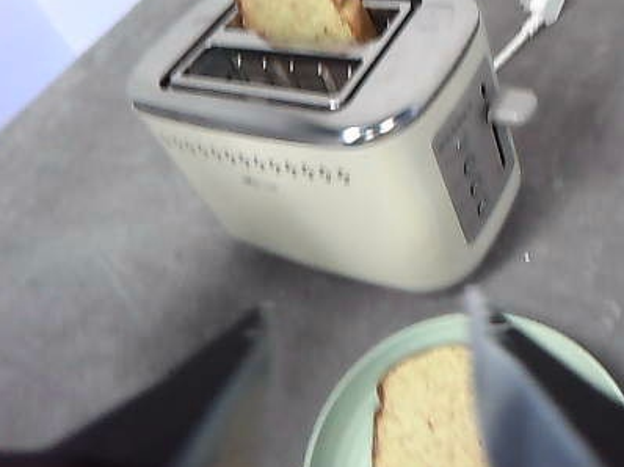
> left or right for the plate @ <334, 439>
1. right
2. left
2
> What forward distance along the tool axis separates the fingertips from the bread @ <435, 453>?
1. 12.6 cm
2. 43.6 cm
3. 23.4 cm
3
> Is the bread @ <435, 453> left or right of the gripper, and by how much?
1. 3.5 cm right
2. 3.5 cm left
1
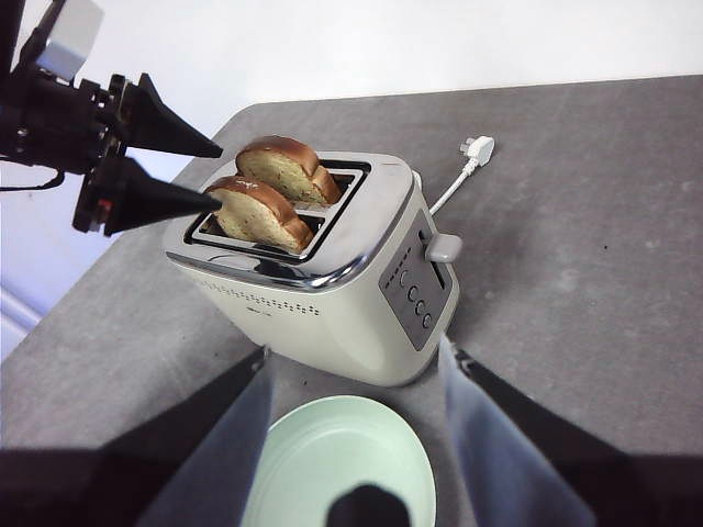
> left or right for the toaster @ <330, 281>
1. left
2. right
1
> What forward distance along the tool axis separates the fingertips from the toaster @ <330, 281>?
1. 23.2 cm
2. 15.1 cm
1
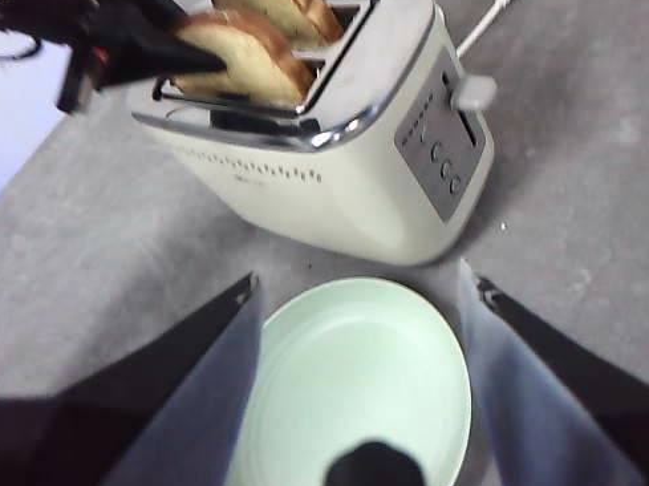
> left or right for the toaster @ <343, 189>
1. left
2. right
1
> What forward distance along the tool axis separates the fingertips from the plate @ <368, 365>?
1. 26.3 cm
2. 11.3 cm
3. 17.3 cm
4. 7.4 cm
1
